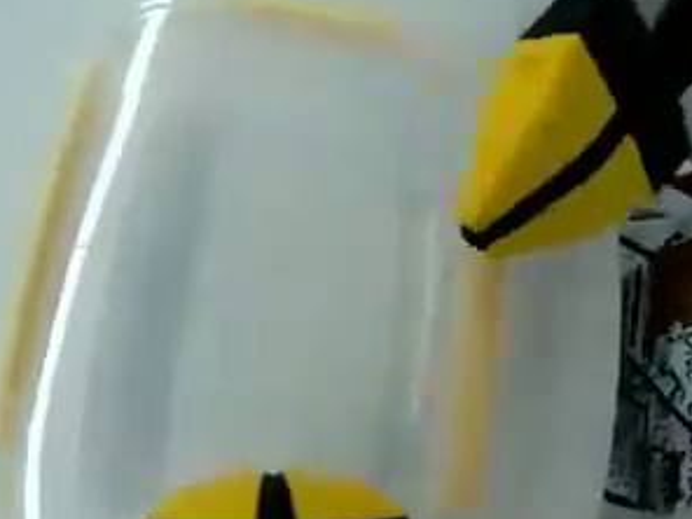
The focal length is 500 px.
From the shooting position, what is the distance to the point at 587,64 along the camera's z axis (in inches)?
3.61

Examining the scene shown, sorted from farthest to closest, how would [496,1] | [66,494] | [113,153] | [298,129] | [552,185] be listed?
[496,1], [298,129], [113,153], [66,494], [552,185]

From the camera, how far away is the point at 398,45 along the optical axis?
259 mm

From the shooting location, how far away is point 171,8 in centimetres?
23.4

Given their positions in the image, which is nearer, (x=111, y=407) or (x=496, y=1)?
(x=111, y=407)

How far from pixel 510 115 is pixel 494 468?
0.180 meters

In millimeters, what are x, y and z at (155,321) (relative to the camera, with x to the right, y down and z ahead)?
(-80, 27, 196)

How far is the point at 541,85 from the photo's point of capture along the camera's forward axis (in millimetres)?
94

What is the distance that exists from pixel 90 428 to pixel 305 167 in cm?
15.3

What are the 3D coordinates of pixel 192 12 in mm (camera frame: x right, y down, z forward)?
(-80, -135, 236)

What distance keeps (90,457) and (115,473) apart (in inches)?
0.52

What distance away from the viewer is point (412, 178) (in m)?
0.240

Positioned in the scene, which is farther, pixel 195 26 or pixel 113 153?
pixel 195 26

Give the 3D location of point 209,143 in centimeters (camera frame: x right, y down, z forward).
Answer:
(-6.3, -5.4, 22.0)

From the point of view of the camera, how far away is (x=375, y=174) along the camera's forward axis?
23.6cm

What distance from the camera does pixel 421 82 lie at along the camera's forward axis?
0.256 m

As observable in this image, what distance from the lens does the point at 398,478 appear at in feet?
0.674

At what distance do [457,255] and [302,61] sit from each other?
0.412ft

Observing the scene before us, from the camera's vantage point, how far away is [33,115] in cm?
20.3

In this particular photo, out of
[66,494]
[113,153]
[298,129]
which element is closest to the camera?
[66,494]

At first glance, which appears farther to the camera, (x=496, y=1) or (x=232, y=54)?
(x=496, y=1)

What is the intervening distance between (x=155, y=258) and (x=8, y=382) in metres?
0.089

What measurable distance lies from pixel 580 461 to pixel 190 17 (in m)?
0.318
